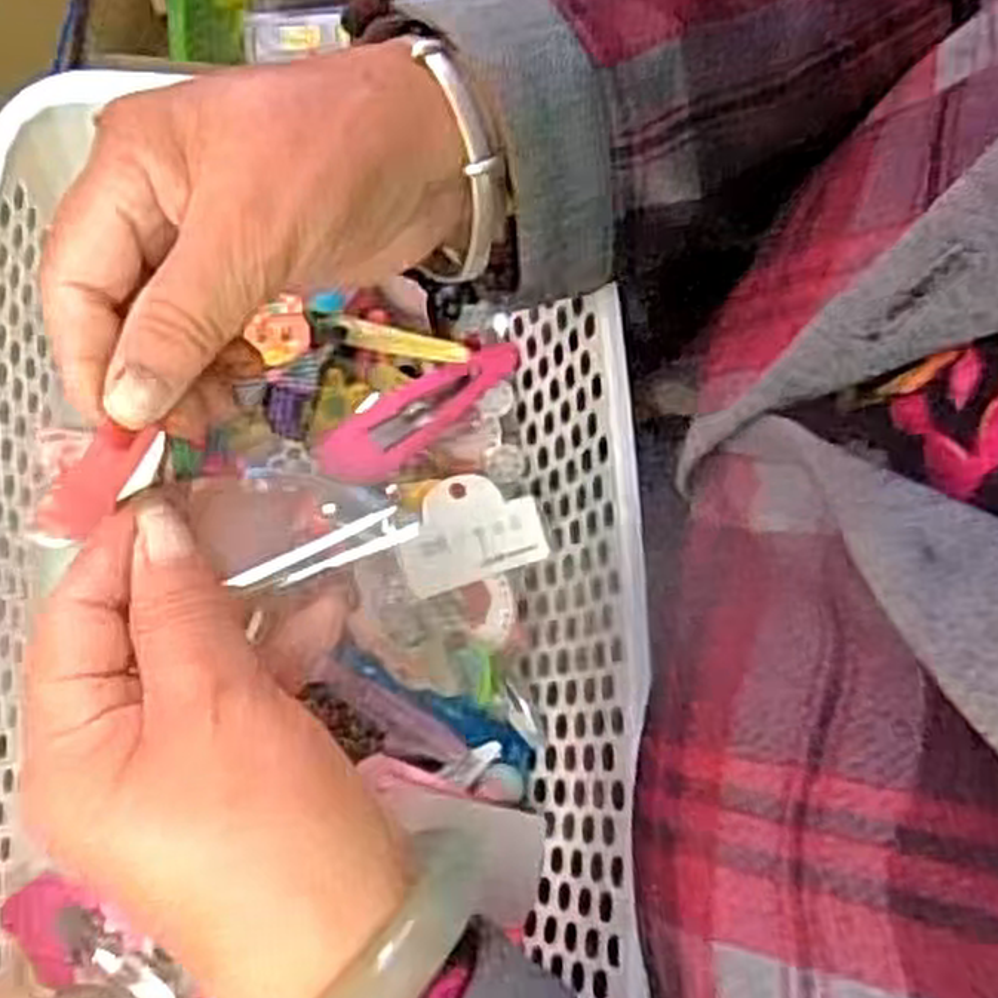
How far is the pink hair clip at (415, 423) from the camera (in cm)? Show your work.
Edge pixels: (334, 479), (511, 344)
True span ≈ 8.0 cm
Span in the image = √((511 - 334)² + (479 - 344)²) = 223 px
Focal length ≈ 1130 px
Distance from the camera = focal length × true span / span in the image = 1130 × 8.0 / 223 = 40.5 cm
